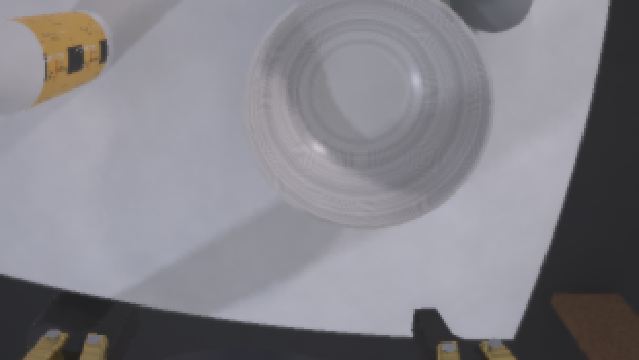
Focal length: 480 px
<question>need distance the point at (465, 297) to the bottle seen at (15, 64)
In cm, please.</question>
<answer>Just about 43.6 centimeters.</answer>
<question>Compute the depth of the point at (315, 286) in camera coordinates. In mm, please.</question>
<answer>450 millimeters or so.</answer>
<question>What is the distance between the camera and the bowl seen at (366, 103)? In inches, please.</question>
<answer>About 15.1 inches from the camera.</answer>
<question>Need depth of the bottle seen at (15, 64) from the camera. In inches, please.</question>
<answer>Estimated at 9.1 inches.</answer>
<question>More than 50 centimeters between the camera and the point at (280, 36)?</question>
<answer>no</answer>
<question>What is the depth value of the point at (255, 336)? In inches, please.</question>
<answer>The depth is 61.3 inches.</answer>
